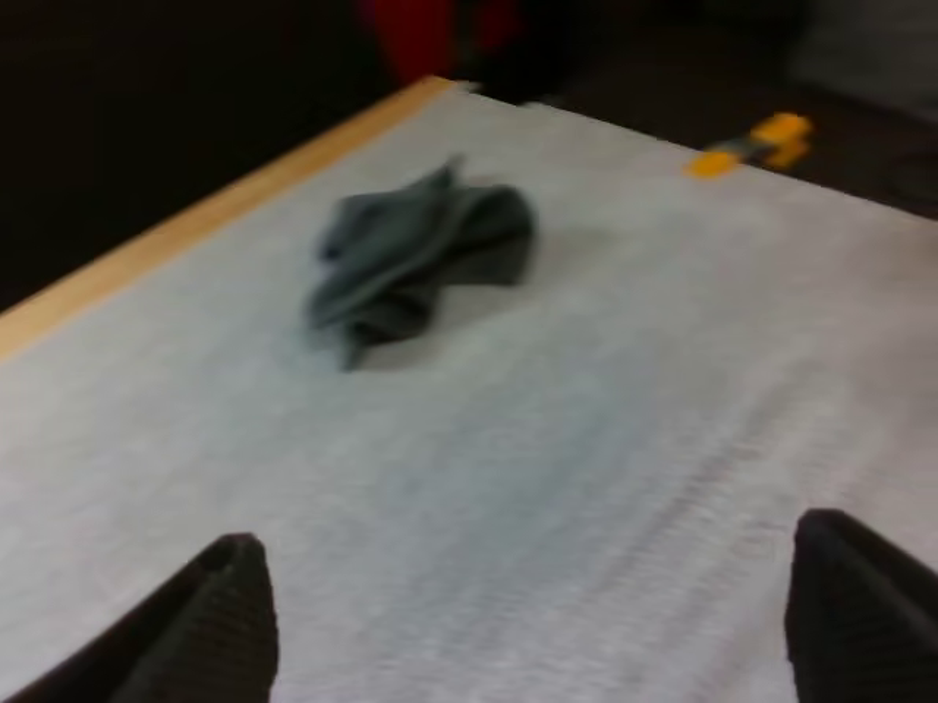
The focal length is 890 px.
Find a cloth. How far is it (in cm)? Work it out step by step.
Location: (421, 237)
Endpoints: (312, 302), (521, 195)
Span in the image = √((521 − 312)² + (302 − 195)²) = 235 px
Actual span ≈ 16.9 cm
Depth = focal length × actual span ÷ span in the image = 890 × 16.9 ÷ 235 = 64.0 cm
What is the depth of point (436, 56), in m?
0.95
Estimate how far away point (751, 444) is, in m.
0.50
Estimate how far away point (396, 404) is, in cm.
54.9
